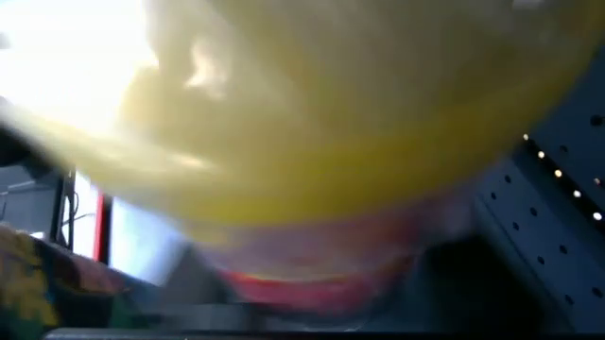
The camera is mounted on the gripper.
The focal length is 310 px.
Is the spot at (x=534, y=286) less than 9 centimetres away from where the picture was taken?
No
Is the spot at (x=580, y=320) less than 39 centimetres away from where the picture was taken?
Yes
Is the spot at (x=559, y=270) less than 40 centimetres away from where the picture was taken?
Yes
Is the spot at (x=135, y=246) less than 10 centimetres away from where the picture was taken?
No
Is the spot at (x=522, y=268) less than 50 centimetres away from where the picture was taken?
Yes
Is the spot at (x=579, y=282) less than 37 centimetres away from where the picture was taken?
Yes
